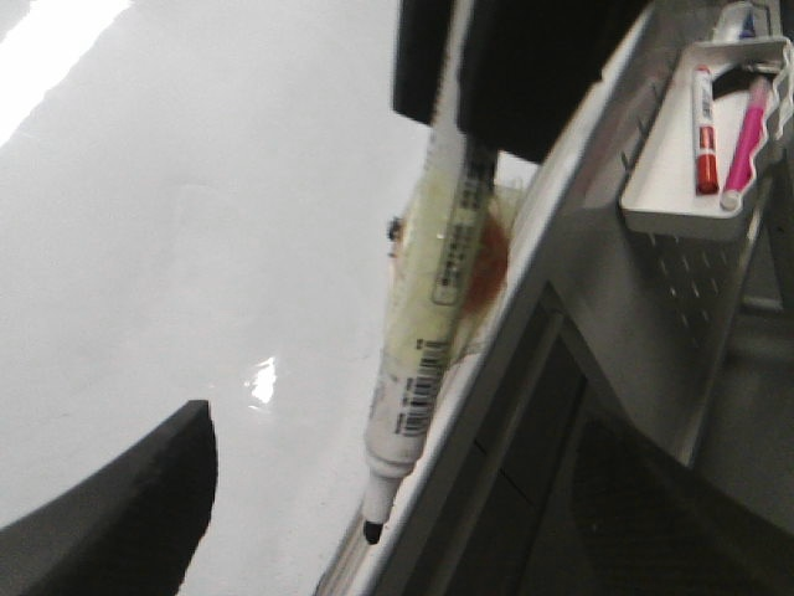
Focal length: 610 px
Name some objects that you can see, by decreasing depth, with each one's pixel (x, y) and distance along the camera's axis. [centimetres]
white plastic tray: [659, 196]; 48.8 cm
red marker: [707, 183]; 47.6 cm
pink marker: [740, 173]; 46.3 cm

